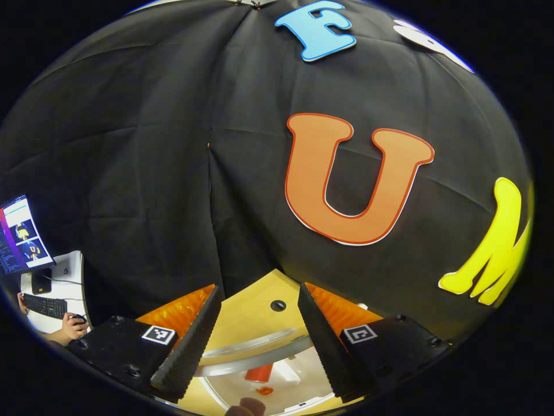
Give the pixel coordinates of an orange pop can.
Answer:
(259, 372)

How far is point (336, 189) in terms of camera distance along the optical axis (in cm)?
35.5

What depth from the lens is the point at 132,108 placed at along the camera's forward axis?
1.148 ft

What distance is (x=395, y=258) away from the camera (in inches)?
12.12

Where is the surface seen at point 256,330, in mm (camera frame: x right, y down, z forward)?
(-52, 401, 423)

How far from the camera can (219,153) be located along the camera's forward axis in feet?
1.698

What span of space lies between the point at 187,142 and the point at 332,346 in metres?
0.616

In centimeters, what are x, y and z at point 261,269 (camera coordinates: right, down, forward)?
(-5.4, 25.5, 63.9)

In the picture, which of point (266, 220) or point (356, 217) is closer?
point (356, 217)

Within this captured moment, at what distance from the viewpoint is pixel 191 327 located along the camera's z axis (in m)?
0.074

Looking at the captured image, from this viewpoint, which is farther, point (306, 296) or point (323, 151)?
point (323, 151)

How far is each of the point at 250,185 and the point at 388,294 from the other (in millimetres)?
474

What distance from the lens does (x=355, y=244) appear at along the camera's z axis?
1.167ft

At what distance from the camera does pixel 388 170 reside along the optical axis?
11.14 inches

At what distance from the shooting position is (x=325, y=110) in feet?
1.047

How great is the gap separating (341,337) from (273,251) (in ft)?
1.565

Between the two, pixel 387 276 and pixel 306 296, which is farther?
pixel 387 276

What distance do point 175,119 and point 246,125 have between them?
23.5 cm
